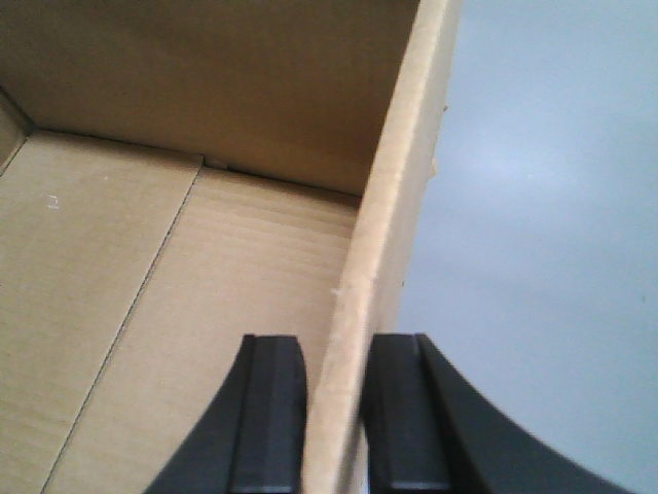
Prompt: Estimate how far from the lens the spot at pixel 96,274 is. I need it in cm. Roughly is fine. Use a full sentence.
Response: The spot at pixel 96,274 sits 32 centimeters from the camera.

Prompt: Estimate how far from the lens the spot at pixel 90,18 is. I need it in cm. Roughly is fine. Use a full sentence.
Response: The spot at pixel 90,18 sits 25 centimeters from the camera.

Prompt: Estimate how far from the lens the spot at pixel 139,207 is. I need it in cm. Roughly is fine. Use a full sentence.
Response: The spot at pixel 139,207 sits 34 centimeters from the camera.

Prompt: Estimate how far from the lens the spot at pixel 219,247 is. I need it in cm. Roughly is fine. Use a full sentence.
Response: The spot at pixel 219,247 sits 32 centimeters from the camera.

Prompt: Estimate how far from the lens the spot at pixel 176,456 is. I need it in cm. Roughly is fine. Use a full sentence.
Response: The spot at pixel 176,456 sits 8 centimeters from the camera.

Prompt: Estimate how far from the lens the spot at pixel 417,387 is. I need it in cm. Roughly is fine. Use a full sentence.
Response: The spot at pixel 417,387 sits 9 centimeters from the camera.

